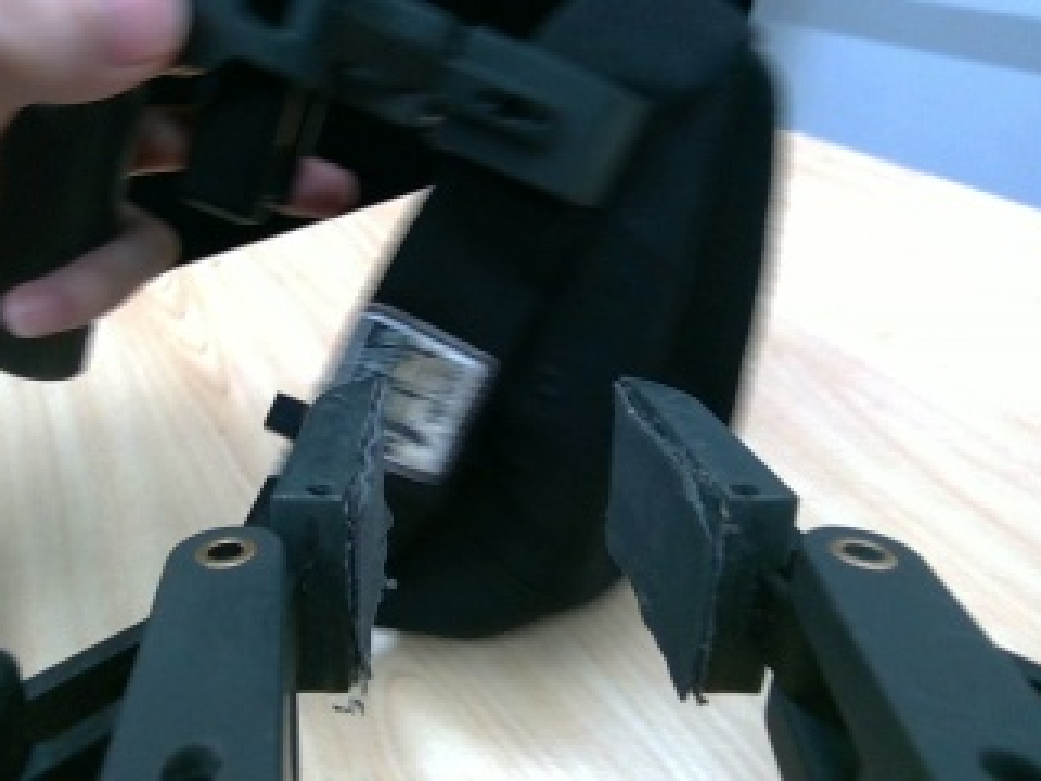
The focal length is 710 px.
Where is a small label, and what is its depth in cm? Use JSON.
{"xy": [437, 369], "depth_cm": 15.7}
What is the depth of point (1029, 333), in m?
0.33
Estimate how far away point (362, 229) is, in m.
0.46
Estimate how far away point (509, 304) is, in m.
0.16
